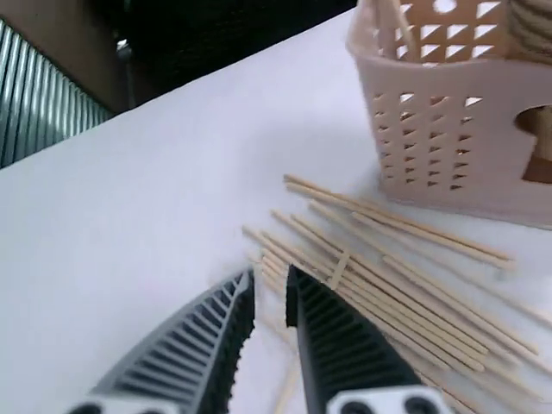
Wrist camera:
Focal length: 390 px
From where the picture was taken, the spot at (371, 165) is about 13.3 inches away.
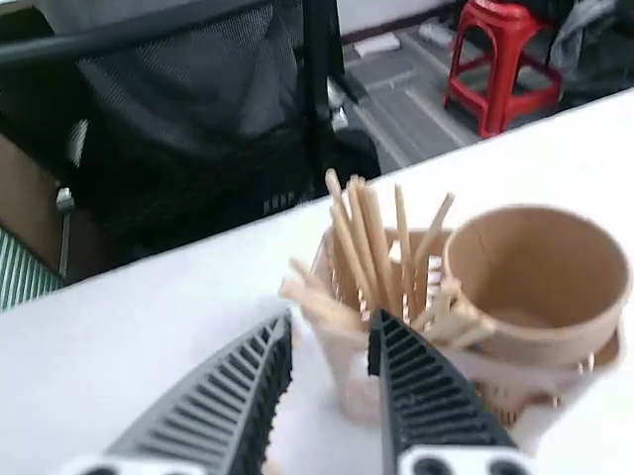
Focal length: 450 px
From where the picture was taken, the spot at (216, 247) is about 18.8 inches away.
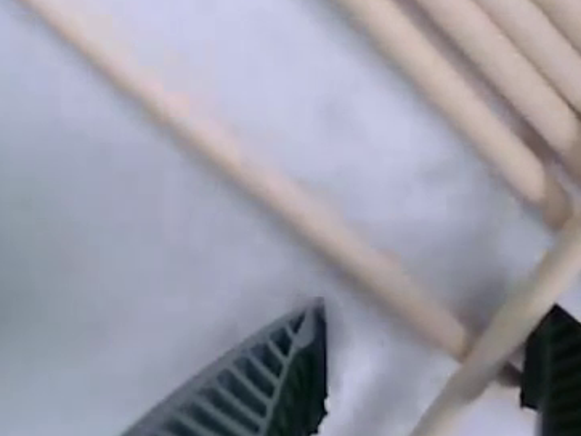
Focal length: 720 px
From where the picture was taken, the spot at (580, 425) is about 3.8 inches away.
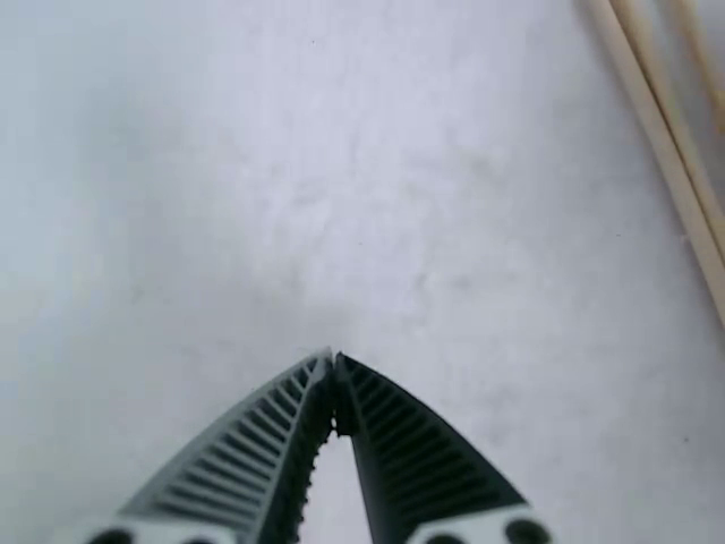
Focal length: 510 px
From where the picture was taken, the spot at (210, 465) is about 3.6 inches away.
